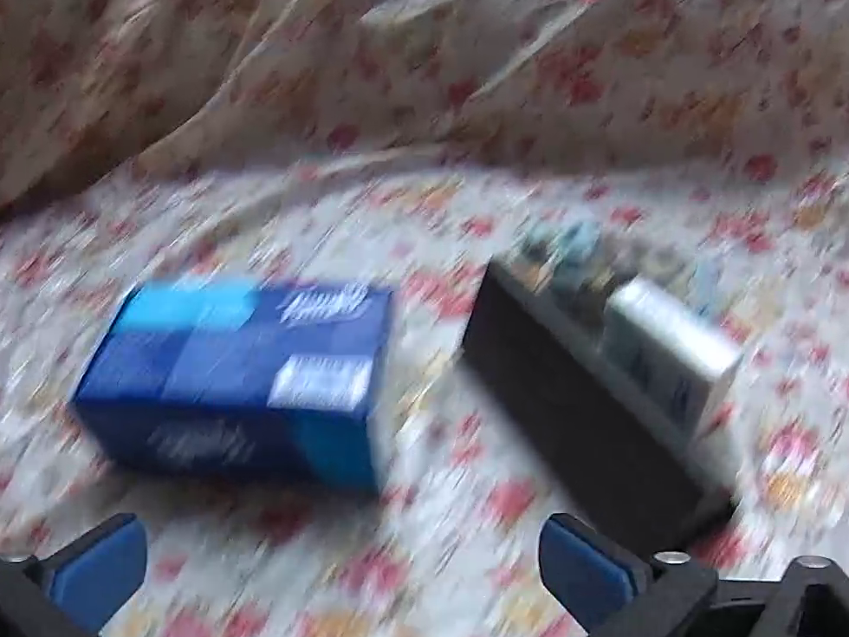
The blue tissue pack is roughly 103 mm across.
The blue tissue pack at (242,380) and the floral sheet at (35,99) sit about 471 mm from each other.
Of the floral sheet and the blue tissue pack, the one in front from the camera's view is the blue tissue pack.
